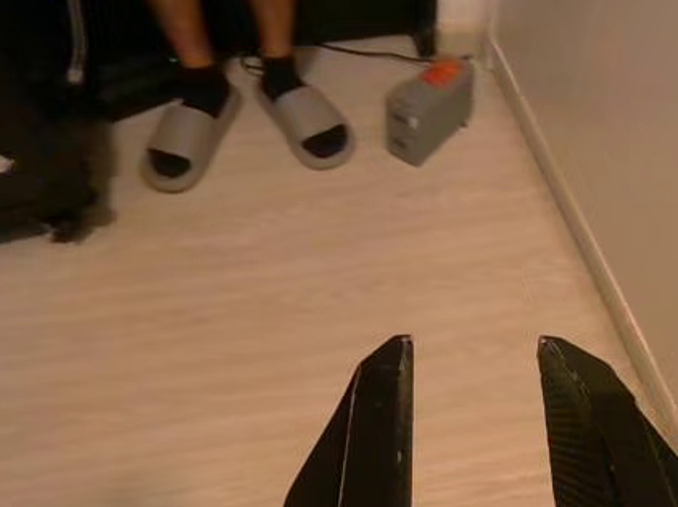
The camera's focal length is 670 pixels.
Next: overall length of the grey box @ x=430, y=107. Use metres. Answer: Roughly 0.197 m.
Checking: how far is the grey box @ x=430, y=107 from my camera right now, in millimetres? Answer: Roughly 1089 mm.
